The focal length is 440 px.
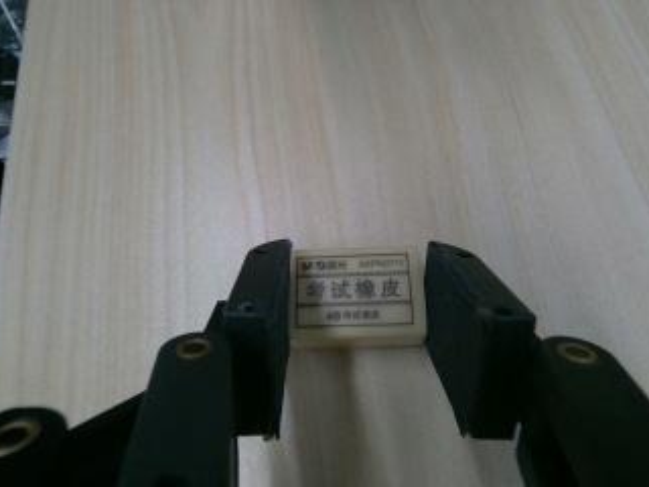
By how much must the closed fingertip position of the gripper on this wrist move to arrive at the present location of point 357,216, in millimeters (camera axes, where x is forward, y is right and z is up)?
(14, 3, 14)

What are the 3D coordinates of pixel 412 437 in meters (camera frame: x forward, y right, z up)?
(0.105, 0.021, -0.046)

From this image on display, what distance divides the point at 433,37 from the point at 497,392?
0.121 meters

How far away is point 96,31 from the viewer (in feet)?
0.526

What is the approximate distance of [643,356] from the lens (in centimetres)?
10.8

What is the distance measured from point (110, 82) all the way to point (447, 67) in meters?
0.114

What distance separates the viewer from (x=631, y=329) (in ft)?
0.361

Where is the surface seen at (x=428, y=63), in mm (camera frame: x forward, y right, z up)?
(143, 34, 58)

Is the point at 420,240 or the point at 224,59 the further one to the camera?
the point at 224,59

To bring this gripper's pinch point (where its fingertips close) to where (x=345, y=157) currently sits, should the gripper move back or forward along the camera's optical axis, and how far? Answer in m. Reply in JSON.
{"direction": "forward", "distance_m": 0.021}

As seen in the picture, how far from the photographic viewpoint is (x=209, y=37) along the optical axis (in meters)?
0.155

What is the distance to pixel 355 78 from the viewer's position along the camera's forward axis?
0.471 ft

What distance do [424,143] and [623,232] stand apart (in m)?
0.058

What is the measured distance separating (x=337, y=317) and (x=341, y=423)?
27 mm

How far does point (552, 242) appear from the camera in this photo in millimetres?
119

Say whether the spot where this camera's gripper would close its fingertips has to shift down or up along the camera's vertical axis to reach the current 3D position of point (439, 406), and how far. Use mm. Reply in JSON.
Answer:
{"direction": "down", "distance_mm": 33}

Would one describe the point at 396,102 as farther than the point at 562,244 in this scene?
Yes

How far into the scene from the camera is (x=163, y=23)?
159 mm

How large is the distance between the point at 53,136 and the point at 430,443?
148 millimetres

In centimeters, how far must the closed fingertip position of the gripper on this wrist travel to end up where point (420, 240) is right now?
2.4

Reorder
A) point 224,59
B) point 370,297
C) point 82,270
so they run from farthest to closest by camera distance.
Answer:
point 224,59, point 82,270, point 370,297

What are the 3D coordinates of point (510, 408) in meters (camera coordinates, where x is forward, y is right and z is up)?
(0.071, 0.030, -0.027)

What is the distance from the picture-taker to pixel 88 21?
16.2cm

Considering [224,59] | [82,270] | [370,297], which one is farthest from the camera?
[224,59]

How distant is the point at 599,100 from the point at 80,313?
0.540 feet

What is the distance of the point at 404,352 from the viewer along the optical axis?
11.2 centimetres
